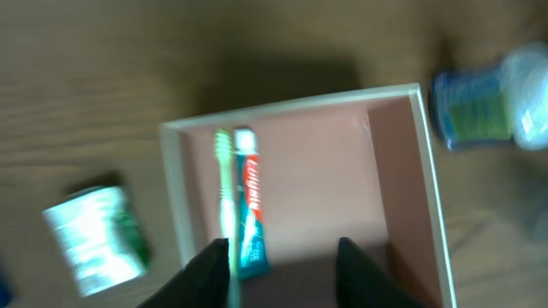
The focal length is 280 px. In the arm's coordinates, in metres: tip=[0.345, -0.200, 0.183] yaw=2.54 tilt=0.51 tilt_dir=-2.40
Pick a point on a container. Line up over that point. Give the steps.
Container: pixel (348, 185)
Going straight down, the gripper lands at: (252, 195)
Gap right in the image: about 0.104 m
Gap up in the image: about 0.009 m
Image right, in the arm's axes = (cos(yaw), sin(yaw)) = (cos(2.54), sin(2.54)) = (-0.824, 0.566)
Image up, in the arm's axes = (-sin(yaw), cos(yaw)) = (-0.566, -0.824)
Move = gap right * image right + gap up * image up = 0.104 * (-0.824, 0.566) + 0.009 * (-0.566, -0.824) = (-0.091, 0.051) m
Goal = tip + move = (0.345, -0.200) + (-0.091, 0.051) = (0.254, -0.149) m
Distance to move = sqrt((-0.091)^2 + 0.051^2) = 0.104 m
Already lined up (within 0.02 m)? 0.104 >= 0.02, so no
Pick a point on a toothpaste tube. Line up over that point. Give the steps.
Toothpaste tube: pixel (252, 251)
Going straight down, the gripper lands at: (252, 195)
Gap right in the image: about 0.001 m
Gap up in the image: about -0.058 m
Image right, in the arm's axes = (cos(yaw), sin(yaw)) = (cos(2.54), sin(2.54)) = (-0.824, 0.566)
Image up, in the arm's axes = (-sin(yaw), cos(yaw)) = (-0.566, -0.824)
Move = gap right * image right + gap up * image up = 0.001 * (-0.824, 0.566) + (-0.058) * (-0.566, -0.824) = (0.032, 0.048) m
Goal = tip + move = (0.345, -0.200) + (0.032, 0.048) = (0.377, -0.152) m
Distance to move = sqrt(0.032^2 + 0.048^2) = 0.058 m
Already lined up (within 0.02 m)? 0.058 >= 0.02, so no
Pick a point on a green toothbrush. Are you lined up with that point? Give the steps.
Green toothbrush: pixel (223, 139)
Going straight down, the gripper lands at: (252, 195)
Gap right in the image: about -0.029 m
Gap up in the image: about 0.054 m
Image right, in the arm's axes = (cos(yaw), sin(yaw)) = (cos(2.54), sin(2.54)) = (-0.824, 0.566)
Image up, in the arm's axes = (-sin(yaw), cos(yaw)) = (-0.566, -0.824)
Move = gap right * image right + gap up * image up = -0.029 * (-0.824, 0.566) + 0.054 * (-0.566, -0.824) = (-0.007, -0.061) m
Goal = tip + move = (0.345, -0.200) + (-0.007, -0.061) = (0.338, -0.261) m
Distance to move = sqrt((-0.007)^2 + (-0.061)^2) = 0.061 m
Lined up (within 0.02 m)? 0.061 >= 0.02, so no
